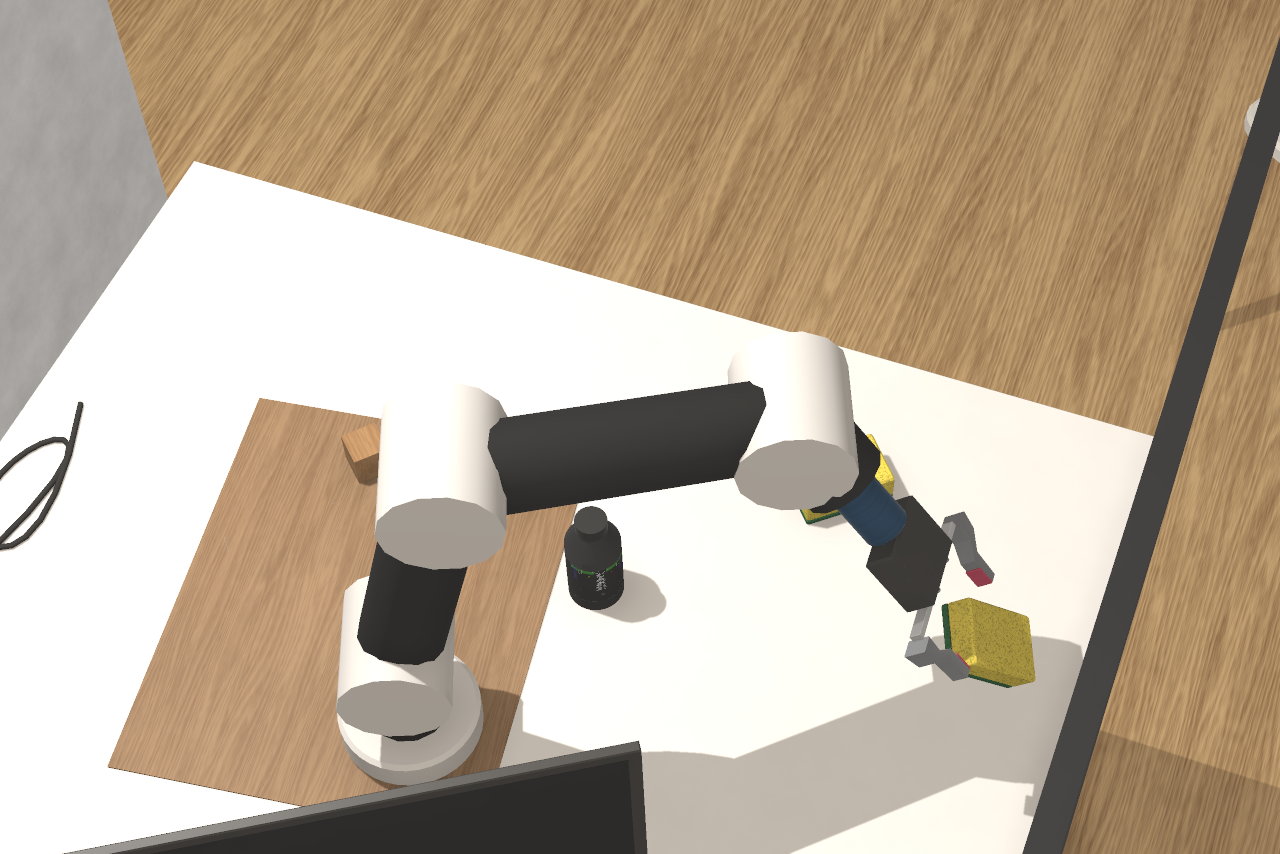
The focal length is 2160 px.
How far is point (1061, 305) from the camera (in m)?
3.331
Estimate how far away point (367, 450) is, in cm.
208.7
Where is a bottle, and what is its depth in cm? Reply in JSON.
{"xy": [594, 560], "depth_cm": 195.2}
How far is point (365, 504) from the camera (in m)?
2.092
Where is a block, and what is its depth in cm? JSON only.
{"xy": [363, 451], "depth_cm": 208.6}
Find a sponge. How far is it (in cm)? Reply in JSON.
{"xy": [990, 641], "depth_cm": 182.2}
